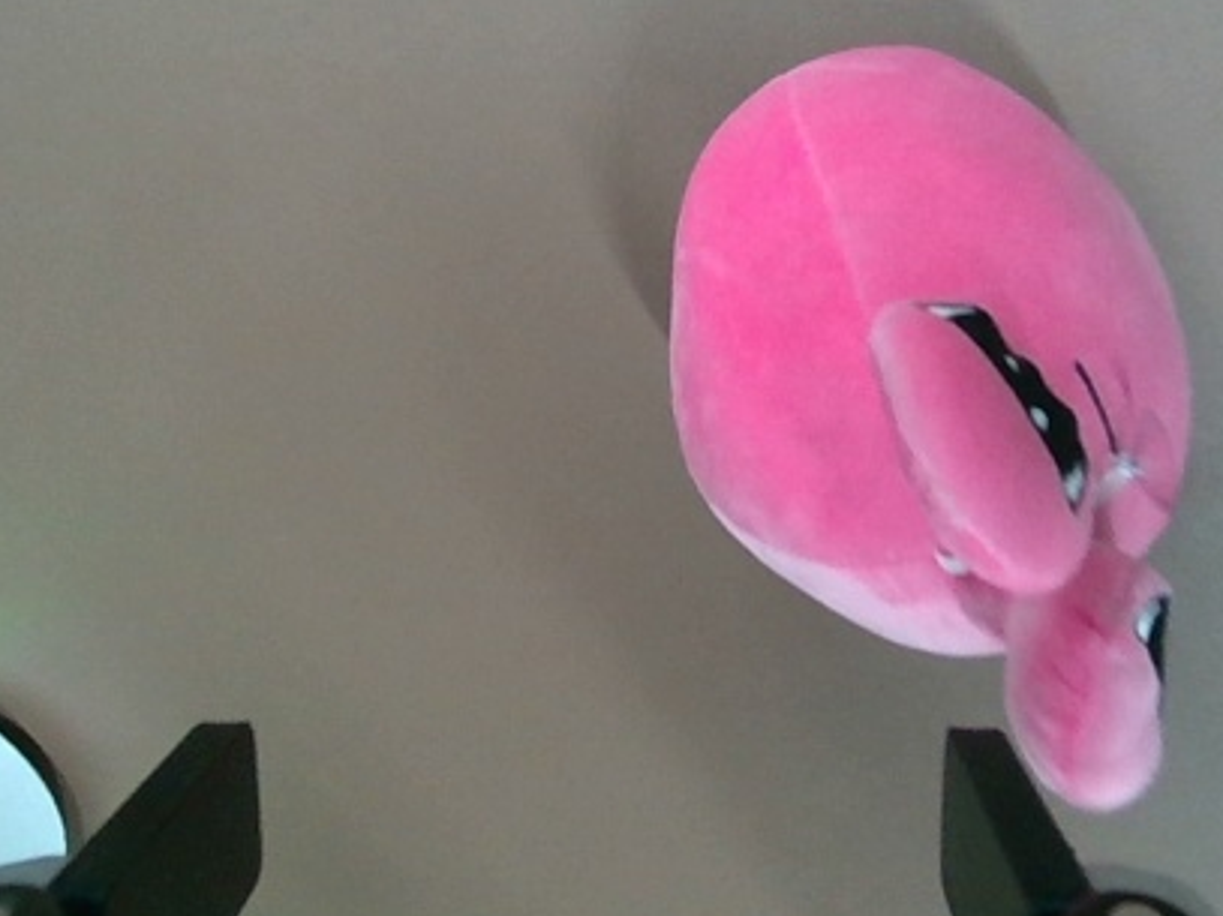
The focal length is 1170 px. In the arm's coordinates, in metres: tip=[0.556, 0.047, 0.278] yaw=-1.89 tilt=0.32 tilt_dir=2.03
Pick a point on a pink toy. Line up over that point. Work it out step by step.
Pink toy: pixel (930, 361)
Spot straight below the gripper: (761, 440)
Error right in the image ≈ 0.041 m
Error up in the image ≈ 0.039 m
Image right, in the arm's axes = (cos(yaw), sin(yaw)) = (cos(-1.89), sin(-1.89)) = (-0.314, -0.949)
Image up, in the arm's axes = (-sin(yaw), cos(yaw)) = (0.949, -0.314)
Move = error right × image right + error up × image up = 0.041 × (-0.314, -0.949) + 0.039 × (0.949, -0.314) = (0.024, -0.051) m
New position = tip + move = (0.556, 0.047) + (0.024, -0.051) = (0.580, -0.004) m
Length of the move = √(0.024² + (-0.051)²) = 0.056 m
Lined up before the move (within 0.02 m)? 0.056 ≥ 0.02, so no
